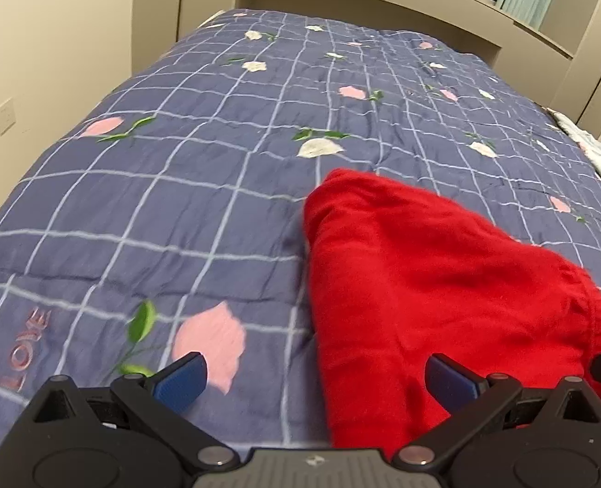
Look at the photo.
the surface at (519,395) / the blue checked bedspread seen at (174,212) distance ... 23.7 centimeters
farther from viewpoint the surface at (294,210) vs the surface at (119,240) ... the surface at (294,210)
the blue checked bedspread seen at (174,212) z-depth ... 24.2 centimeters
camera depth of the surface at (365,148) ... 36.2 centimeters
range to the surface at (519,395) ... 7.6 centimeters
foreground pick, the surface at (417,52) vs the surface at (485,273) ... the surface at (485,273)
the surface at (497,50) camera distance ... 138.2 centimeters
